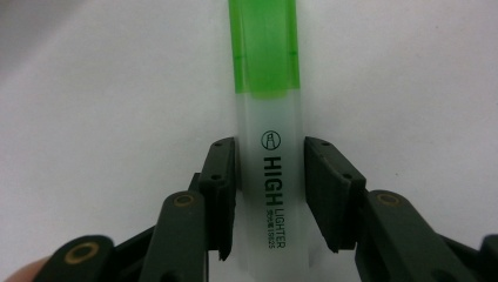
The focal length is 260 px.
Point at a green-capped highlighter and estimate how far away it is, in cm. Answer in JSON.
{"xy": [262, 18], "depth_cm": 8.0}
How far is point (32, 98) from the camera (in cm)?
11.8
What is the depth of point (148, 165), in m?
0.124
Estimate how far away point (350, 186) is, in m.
0.071
